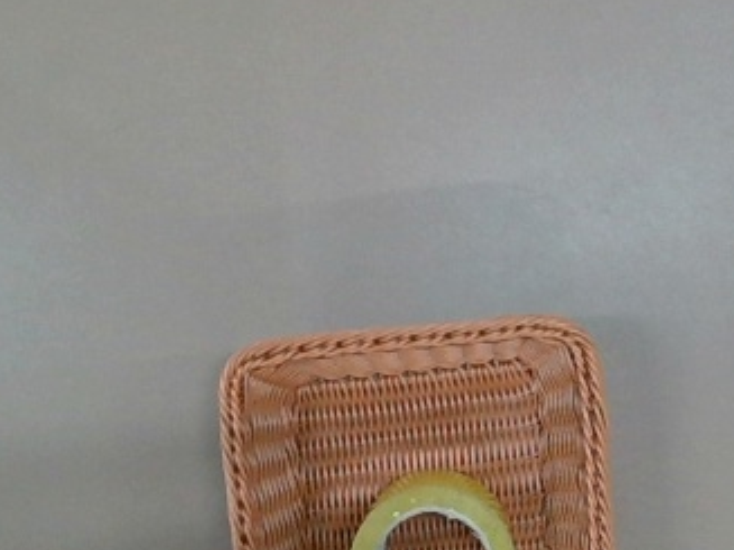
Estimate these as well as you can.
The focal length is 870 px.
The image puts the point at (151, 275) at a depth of 0.637 meters.
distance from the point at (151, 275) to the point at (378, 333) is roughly 0.178 meters
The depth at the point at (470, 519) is 0.558 meters.
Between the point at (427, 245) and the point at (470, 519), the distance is 0.190 meters.
